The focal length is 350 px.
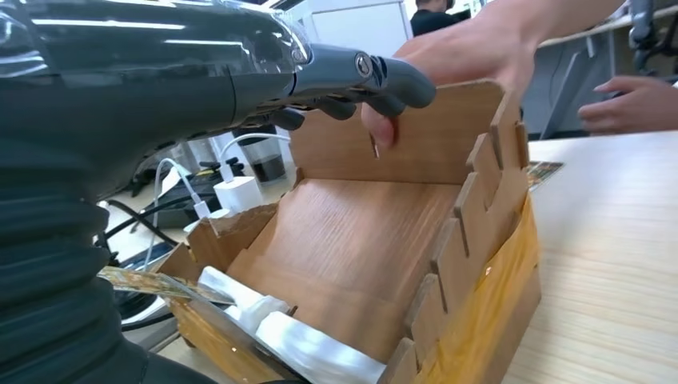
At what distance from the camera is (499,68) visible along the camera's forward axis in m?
0.20

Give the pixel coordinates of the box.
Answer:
(360,241)

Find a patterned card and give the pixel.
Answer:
(153, 282)
